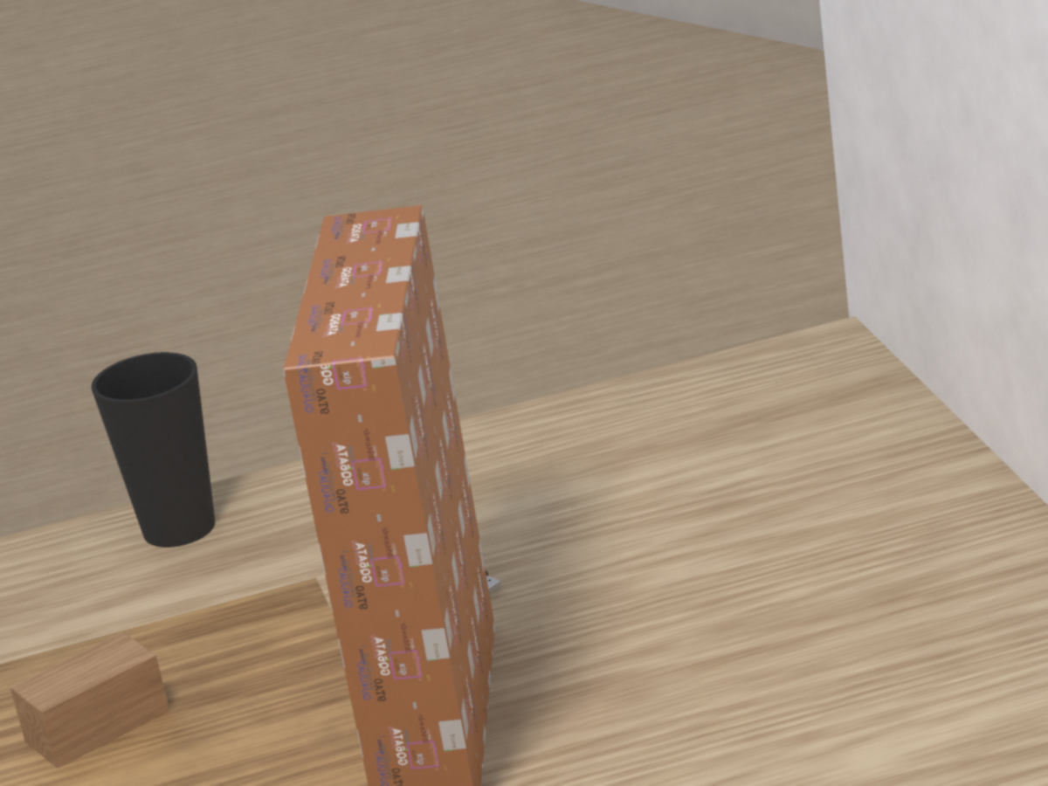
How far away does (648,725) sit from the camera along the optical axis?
142.0 cm

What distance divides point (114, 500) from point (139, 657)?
6.380ft

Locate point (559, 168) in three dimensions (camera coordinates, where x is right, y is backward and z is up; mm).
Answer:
(57, -4195, 359)

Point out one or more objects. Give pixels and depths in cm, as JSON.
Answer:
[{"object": "cup", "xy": [159, 444], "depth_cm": 163.0}]

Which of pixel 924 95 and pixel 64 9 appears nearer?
pixel 924 95

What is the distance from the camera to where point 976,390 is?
163.3 cm

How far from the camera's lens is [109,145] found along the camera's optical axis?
4585 mm

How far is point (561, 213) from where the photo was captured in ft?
13.232

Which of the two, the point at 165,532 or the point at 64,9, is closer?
the point at 165,532

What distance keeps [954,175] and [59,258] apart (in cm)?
276.8

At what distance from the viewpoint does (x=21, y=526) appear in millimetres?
3374

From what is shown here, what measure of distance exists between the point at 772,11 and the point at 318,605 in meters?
3.133

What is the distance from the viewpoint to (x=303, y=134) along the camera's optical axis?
4496mm

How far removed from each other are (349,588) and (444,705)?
0.083 meters

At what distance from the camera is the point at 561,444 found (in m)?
1.720

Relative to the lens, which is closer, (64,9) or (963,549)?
(963,549)

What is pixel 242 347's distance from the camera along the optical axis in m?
3.764

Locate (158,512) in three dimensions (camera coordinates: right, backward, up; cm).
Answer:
(-23.1, -165.7, -7.5)
